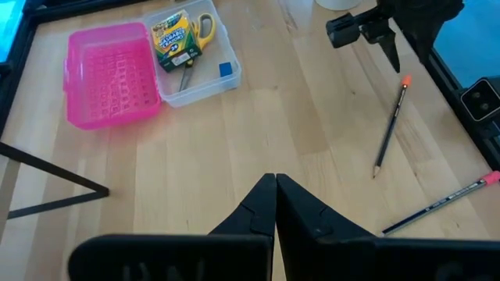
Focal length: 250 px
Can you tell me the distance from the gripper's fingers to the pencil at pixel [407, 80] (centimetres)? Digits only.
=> 38.1
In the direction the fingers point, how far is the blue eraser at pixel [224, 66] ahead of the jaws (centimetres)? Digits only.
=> 35.4
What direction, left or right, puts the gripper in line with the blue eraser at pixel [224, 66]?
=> left
